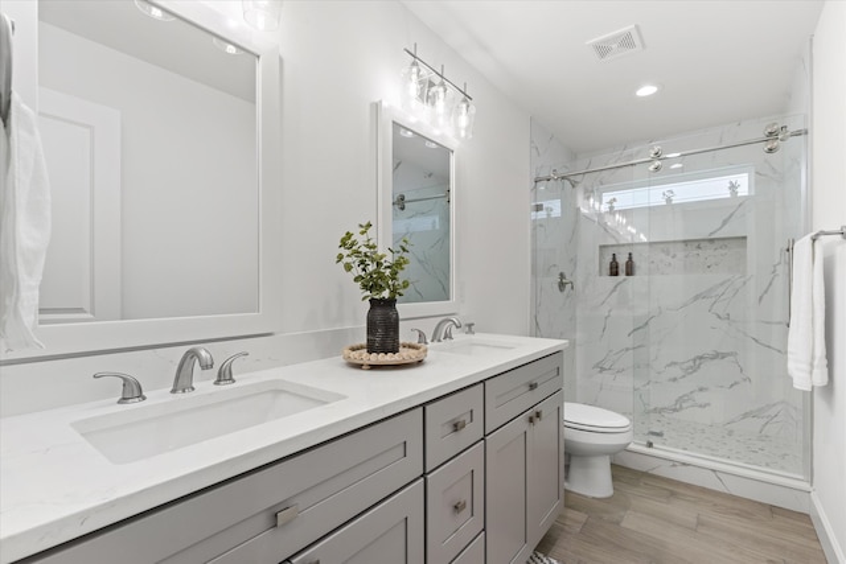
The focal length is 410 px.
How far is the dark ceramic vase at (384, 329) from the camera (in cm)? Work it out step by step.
Endpoints: (382, 297), (382, 353)
Physical size ~ 19.4 cm
Apparent size = 353 - 297 = 56 px
Distance from the camera = focal length * physical size / apparent size = 410 * 19.4 / 56 = 142.0 cm
